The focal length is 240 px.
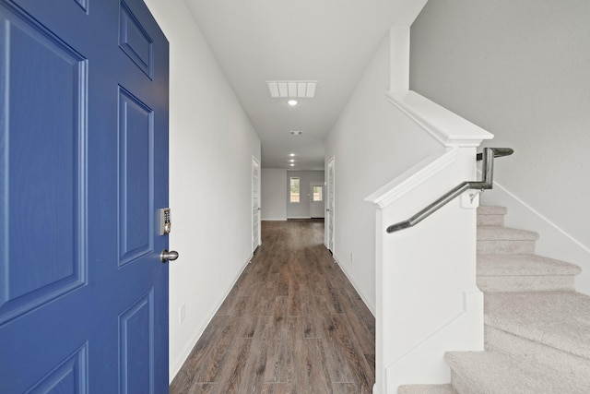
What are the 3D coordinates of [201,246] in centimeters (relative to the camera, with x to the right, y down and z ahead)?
(-80, 43, 205)

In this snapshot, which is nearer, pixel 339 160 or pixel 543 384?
pixel 543 384

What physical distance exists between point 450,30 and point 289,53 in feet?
6.50

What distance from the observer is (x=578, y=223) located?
5.57ft

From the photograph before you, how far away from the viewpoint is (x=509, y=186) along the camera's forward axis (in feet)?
7.42

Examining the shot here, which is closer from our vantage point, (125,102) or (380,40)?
(125,102)

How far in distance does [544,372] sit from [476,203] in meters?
0.82

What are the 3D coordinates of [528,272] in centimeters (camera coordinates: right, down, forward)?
(157, 51, 160)

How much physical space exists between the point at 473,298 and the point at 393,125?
1417 mm

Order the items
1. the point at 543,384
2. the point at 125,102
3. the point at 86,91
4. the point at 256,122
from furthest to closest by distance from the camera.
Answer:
1. the point at 256,122
2. the point at 543,384
3. the point at 125,102
4. the point at 86,91

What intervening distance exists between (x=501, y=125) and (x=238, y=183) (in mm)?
3226

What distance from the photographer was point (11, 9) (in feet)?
1.55

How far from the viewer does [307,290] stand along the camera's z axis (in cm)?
307

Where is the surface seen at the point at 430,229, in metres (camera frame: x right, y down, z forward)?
(0.74, 0.18, 1.31)

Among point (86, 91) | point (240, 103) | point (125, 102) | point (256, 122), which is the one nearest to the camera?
point (86, 91)

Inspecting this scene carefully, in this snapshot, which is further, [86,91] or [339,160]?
[339,160]

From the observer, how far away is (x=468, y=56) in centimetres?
262

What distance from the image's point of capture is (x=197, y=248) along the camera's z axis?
197cm

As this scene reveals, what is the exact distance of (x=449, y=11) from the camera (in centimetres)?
280

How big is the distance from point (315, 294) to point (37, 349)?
8.77 ft

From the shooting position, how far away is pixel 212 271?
7.72 feet

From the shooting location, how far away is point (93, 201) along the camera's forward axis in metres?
0.69

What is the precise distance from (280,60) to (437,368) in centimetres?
284
